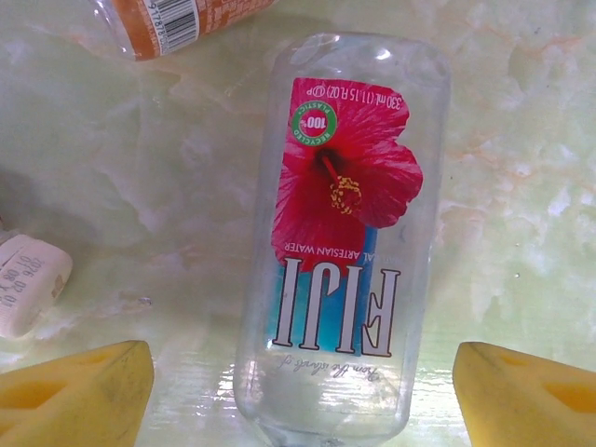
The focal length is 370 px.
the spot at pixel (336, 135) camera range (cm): 10.1
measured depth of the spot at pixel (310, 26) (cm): 15.4
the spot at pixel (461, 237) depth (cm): 16.1
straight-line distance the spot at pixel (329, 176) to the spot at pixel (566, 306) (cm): 14.2
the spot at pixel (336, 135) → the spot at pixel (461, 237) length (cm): 9.1
